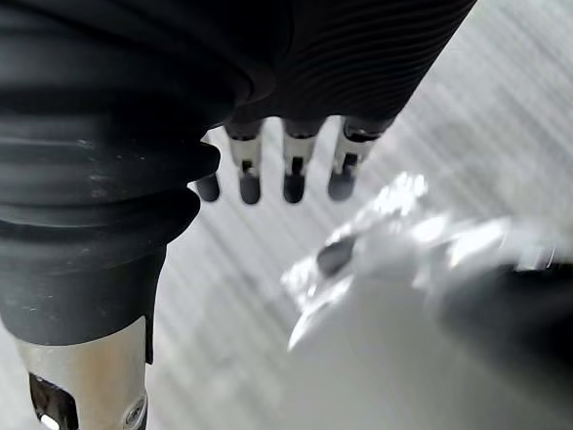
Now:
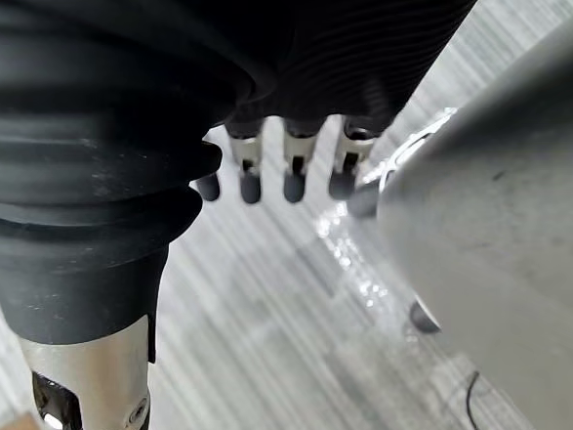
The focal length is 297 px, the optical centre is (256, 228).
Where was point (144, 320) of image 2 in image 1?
on the gripper
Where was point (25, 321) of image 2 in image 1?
on the gripper
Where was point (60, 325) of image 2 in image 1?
on the gripper
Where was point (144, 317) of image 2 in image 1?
on the gripper
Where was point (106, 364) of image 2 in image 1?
on the gripper
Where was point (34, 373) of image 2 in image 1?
on the gripper
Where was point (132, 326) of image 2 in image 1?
on the gripper
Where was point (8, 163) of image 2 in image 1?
on the gripper
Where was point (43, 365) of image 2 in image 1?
on the gripper
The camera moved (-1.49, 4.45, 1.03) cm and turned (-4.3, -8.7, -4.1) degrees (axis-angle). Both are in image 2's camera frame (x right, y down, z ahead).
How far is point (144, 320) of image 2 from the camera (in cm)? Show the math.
In image 1: it moves with the camera, so can't triangulate
Depth by eye ≈ 7.5 cm
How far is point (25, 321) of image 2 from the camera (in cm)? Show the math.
In image 1: it moves with the camera, so can't triangulate
Depth by eye ≈ 6.3 cm
